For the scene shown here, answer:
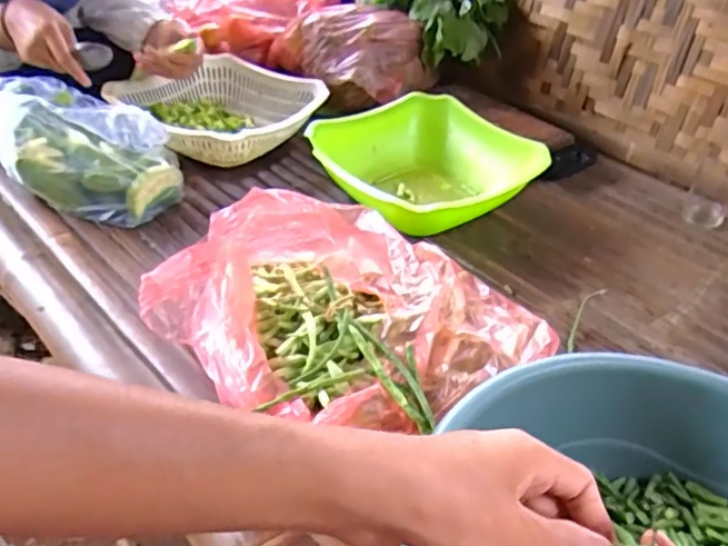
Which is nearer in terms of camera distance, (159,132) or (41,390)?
(41,390)

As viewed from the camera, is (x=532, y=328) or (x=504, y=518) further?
(x=532, y=328)

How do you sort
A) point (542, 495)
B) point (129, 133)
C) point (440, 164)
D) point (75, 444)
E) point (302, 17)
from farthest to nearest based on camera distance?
1. point (302, 17)
2. point (440, 164)
3. point (129, 133)
4. point (542, 495)
5. point (75, 444)

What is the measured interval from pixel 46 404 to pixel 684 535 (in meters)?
0.425

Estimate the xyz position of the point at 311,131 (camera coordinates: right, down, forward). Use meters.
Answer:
(-0.075, -0.204, 0.953)

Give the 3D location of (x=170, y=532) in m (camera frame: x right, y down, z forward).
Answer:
(-0.072, 0.097, 0.247)

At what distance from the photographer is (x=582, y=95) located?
3.764 ft

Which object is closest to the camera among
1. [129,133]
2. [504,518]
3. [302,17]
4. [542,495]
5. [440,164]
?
[504,518]

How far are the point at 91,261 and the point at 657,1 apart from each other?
2.997ft

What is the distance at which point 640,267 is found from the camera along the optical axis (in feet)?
2.922

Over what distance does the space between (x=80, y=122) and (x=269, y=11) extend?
468 millimetres

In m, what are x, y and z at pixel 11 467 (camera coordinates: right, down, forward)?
(-0.114, 0.063, 0.216)

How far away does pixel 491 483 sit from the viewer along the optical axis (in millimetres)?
283

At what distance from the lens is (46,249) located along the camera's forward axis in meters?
0.804

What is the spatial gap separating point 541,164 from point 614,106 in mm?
306

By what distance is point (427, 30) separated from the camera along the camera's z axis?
3.716 ft

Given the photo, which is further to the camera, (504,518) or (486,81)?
(486,81)

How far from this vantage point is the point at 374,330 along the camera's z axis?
2.059 ft

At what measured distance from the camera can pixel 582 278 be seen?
85.1cm

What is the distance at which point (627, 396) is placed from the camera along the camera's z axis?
50.8cm

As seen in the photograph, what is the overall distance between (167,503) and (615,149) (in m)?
1.063

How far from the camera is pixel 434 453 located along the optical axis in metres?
0.280

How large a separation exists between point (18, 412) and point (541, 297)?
0.683 metres
